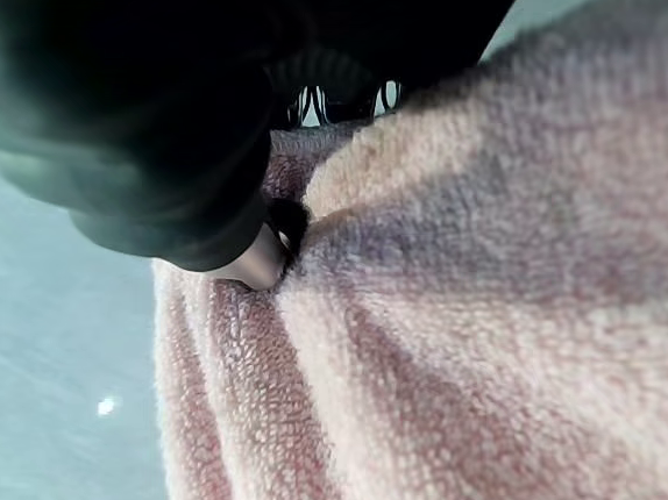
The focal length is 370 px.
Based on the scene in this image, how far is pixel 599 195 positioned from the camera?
97 millimetres

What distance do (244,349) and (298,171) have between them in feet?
0.16

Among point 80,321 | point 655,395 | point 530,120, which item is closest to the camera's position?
point 655,395

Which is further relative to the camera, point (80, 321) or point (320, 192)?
point (80, 321)

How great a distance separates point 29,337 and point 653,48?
375mm

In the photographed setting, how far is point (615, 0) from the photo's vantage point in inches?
3.89

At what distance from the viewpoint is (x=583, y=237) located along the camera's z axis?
0.10 m

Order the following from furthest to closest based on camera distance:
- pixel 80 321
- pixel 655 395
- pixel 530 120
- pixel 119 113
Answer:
1. pixel 80 321
2. pixel 530 120
3. pixel 655 395
4. pixel 119 113

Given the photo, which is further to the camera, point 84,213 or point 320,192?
point 320,192

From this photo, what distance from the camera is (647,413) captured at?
0.08 metres

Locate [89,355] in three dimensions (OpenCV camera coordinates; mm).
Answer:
(-192, 83, 272)

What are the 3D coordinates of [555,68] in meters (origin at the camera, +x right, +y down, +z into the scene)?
(0.057, -0.047, 0.101)

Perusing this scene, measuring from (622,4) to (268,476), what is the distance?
0.14 m

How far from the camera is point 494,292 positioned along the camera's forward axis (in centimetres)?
9.8

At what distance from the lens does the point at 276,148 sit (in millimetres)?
98

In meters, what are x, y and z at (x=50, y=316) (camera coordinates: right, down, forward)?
(-0.219, 0.052, 0.268)

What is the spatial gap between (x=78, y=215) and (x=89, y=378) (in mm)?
273

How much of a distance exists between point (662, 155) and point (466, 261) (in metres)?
0.05

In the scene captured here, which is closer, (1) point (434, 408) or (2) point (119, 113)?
(2) point (119, 113)

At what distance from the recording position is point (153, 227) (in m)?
0.07

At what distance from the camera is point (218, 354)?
0.300ft

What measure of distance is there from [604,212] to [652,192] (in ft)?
0.03

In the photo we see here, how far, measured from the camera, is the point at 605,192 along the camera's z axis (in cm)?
9.7
